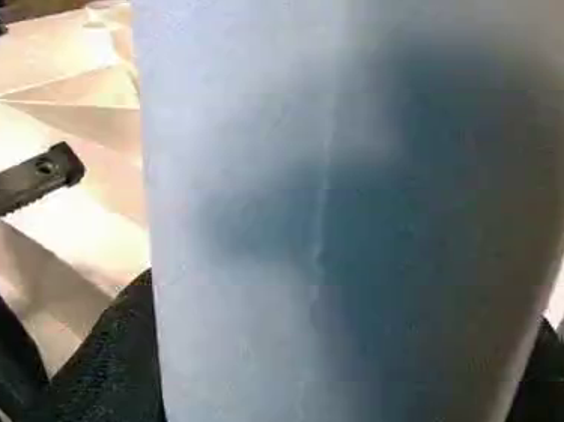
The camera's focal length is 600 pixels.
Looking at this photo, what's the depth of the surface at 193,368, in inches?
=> 2.4 in
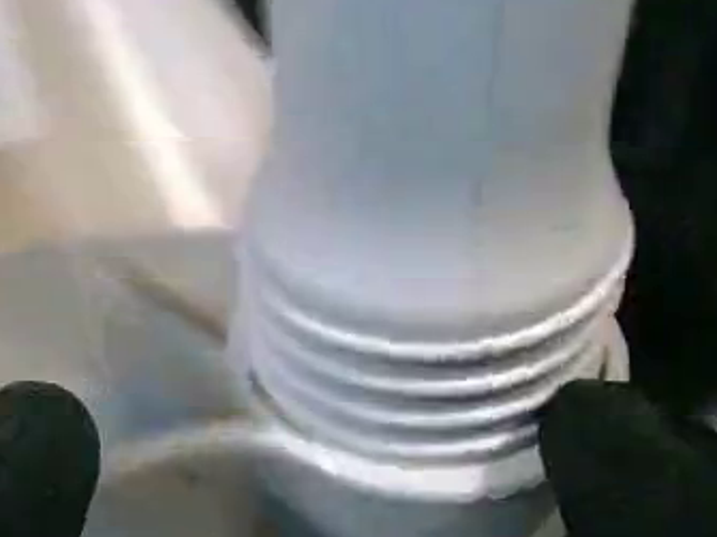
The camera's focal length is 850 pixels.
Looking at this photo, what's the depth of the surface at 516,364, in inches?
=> 3.7 in
